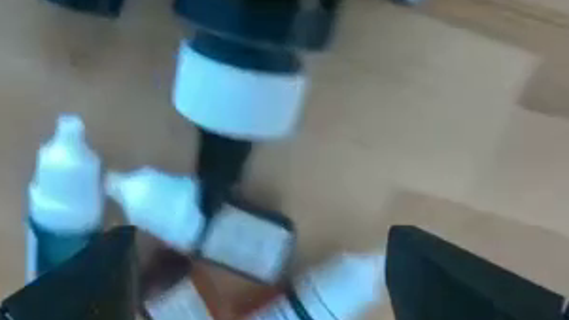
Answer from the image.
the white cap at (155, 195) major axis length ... 3cm
